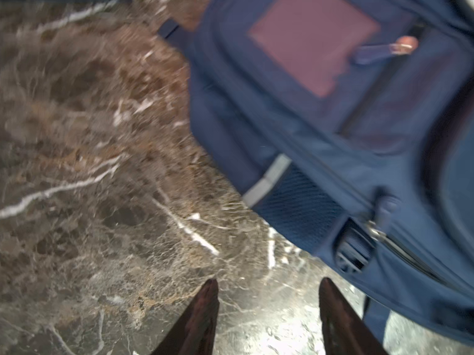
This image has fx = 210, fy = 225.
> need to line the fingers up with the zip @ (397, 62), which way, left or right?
Right
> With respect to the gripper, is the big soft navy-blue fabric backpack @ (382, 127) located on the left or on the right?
Right
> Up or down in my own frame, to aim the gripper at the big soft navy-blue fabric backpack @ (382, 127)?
Up
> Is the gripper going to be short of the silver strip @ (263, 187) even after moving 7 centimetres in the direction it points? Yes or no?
Yes
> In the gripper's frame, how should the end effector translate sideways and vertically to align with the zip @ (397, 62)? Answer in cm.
Right by 9.6 centimetres; up by 8.7 centimetres
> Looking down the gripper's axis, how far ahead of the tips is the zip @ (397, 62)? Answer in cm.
Approx. 11.0 centimetres
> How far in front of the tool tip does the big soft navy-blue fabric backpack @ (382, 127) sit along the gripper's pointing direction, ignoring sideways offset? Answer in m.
Approx. 0.081 metres
